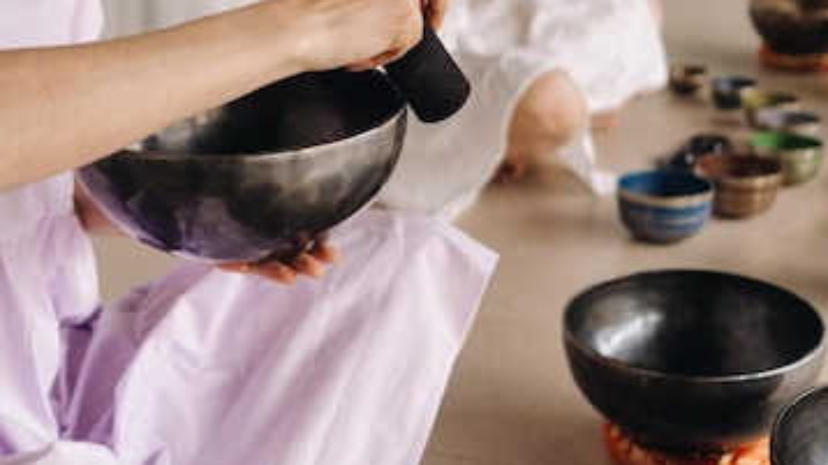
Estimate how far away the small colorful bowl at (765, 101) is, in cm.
333.2
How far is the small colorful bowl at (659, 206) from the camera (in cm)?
263.9
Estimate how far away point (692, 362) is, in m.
1.986
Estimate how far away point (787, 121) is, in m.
3.230
